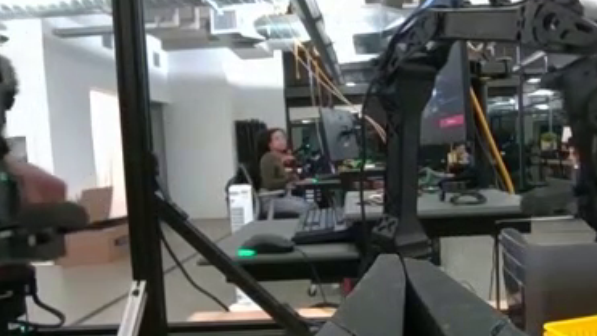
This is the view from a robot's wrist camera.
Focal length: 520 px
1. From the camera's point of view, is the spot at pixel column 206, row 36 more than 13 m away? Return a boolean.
false
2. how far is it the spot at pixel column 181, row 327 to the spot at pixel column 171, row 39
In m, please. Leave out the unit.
4.67
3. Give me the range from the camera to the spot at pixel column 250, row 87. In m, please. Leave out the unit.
5.07
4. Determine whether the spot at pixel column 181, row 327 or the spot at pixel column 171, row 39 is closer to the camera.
spot at pixel column 181, row 327
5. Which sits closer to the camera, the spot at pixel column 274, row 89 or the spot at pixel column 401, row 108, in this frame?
spot at pixel column 401, row 108
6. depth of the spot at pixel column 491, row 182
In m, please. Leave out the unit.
1.41
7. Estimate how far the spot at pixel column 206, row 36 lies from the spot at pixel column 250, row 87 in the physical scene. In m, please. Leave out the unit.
0.64
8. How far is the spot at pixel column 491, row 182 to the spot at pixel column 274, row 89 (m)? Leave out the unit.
3.80
